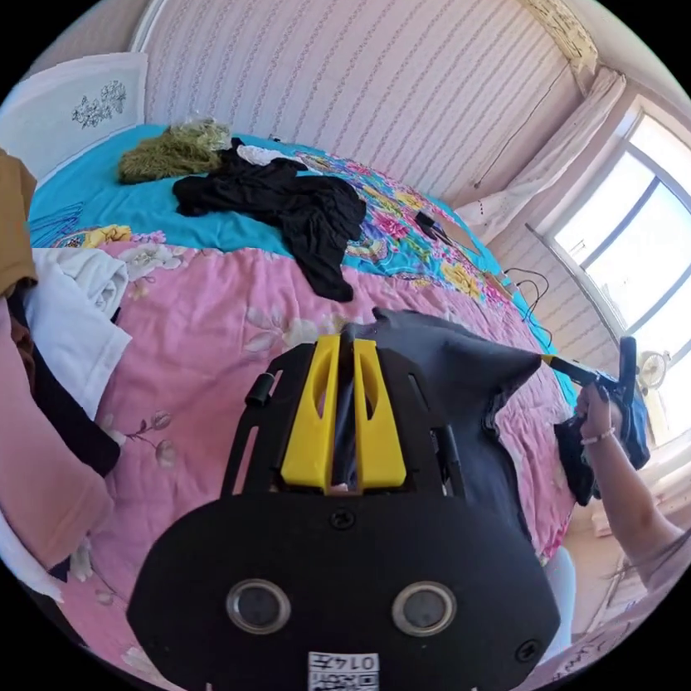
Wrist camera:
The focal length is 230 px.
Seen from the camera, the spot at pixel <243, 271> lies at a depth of 386 millimetres.
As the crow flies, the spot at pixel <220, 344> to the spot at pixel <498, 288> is 1154 millimetres.
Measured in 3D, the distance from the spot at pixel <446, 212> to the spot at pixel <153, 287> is 1662 millimetres.
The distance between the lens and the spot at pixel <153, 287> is 290 millimetres.
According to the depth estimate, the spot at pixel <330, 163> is 993 millimetres from the camera.
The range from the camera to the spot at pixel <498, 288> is 959 millimetres.
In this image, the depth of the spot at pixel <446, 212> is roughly 1346 millimetres.
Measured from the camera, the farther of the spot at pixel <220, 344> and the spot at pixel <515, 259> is the spot at pixel <515, 259>.
